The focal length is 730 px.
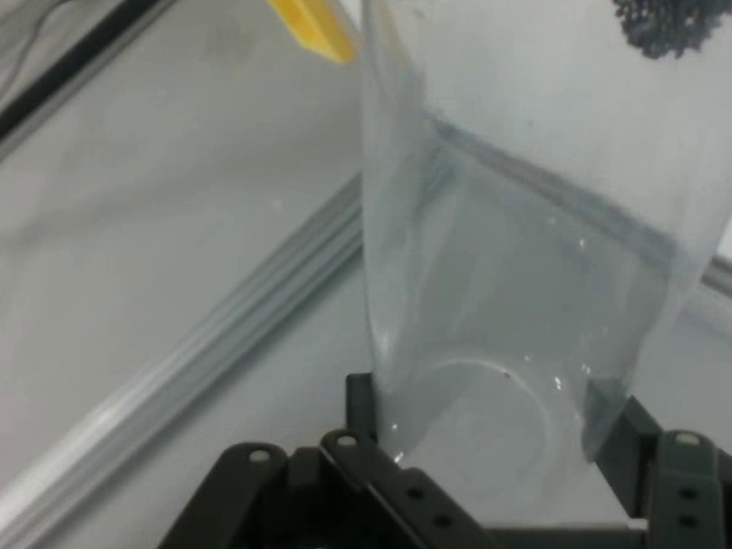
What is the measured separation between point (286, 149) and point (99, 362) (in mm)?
495

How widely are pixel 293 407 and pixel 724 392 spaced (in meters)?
0.510

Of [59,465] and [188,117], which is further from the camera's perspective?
[188,117]

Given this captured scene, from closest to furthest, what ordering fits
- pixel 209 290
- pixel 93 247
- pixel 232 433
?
1. pixel 232 433
2. pixel 209 290
3. pixel 93 247

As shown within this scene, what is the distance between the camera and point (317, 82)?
4.687 feet

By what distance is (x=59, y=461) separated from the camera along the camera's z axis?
3.435 feet

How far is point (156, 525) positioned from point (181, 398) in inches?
7.52

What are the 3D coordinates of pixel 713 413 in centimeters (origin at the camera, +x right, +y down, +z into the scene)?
(30.0, 12.0, 63.8)

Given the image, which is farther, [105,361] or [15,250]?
[15,250]

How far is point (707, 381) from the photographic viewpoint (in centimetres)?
65.8

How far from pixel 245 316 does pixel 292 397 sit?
0.170 meters

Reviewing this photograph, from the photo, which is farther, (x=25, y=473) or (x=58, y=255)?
(x=58, y=255)

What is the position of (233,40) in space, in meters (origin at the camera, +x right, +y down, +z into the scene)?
(-0.328, -0.581, 1.813)

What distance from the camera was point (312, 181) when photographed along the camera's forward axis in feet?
4.021

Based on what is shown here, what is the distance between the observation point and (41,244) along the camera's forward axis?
5.208 ft

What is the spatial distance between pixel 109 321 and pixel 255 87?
610 millimetres

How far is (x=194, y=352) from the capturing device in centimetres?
106.5

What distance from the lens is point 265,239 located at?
1192 mm

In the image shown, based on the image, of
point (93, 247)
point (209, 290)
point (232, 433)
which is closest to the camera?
point (232, 433)

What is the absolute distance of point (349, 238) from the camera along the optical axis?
1.072 meters

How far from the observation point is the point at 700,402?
25.61 inches

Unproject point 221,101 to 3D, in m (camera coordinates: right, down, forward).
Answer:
(-0.321, -0.384, 1.621)

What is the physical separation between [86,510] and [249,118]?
0.811 meters
